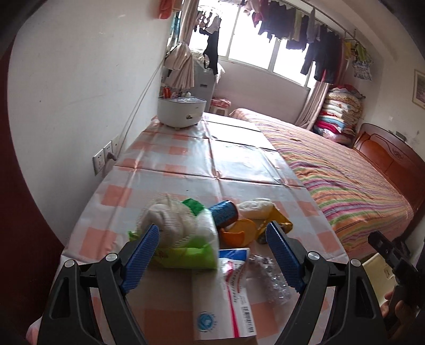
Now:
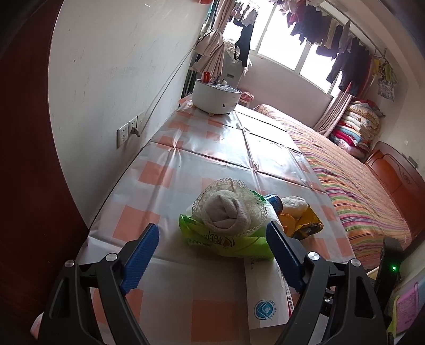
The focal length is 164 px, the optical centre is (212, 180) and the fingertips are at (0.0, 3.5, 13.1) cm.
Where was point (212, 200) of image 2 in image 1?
[144, 215]
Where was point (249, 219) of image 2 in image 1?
[181, 230]
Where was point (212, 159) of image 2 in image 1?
[171, 173]
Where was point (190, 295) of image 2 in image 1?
[142, 304]
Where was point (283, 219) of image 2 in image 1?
[240, 224]
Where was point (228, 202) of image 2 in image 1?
[156, 216]
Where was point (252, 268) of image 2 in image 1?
[196, 279]
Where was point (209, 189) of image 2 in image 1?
[150, 204]
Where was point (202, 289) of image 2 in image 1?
[152, 299]
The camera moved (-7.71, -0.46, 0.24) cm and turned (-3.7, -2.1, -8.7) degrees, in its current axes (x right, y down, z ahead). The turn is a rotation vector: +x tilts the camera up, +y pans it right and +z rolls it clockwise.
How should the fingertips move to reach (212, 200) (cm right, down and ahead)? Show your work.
Match in image 1: (144, 215)
Lens distortion: too large to triangulate
Depth ≈ 17.9 cm
Right of the camera = (x - centre x) · depth / focal length = (212 - 212) · 17.9 / 164 = 0.0 cm
Down from the camera = (y - centre y) · depth / focal length = (200 - 180) · 17.9 / 164 = 2.2 cm
Offset = (right, down, depth) - fingertips = (0.0, 2.2, 17.9) - (0.0, 3.5, 13.1) = (0.0, -1.3, 4.8) cm
Would closing now pinch that exact spot? no
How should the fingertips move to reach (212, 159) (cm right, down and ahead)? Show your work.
Match in image 1: (171, 173)
Lens distortion: small
With the camera's turn undone = (171, 173) rotated by (3.7, 2.1, 8.7) degrees = (179, 157)
Parallax in x = 179 - 212 = -33 px
Pixels from centre = 179 - 212 = -33 px
Depth = (focal length · move right - pixels from centre · move ahead) / parallax = (164 · (-7.71) - (-33) · 0.24) / (-33) = (-1264.44 - (-7.92)) / (-33) = -1256.52 / (-33) = 38.1 cm
Right of the camera = (x - centre x) · depth / focal length = (212 - 212) · 38.1 / 164 = 0.0 cm
Down from the camera = (y - centre y) · depth / focal length = (159 - 180) · 38.1 / 164 = -4.9 cm
Offset = (right, down, depth) - fingertips = (0.0, -4.9, 38.1) - (0.0, 3.5, 13.1) = (0.0, -8.4, 25.0) cm
Would closing now pinch that exact spot? no
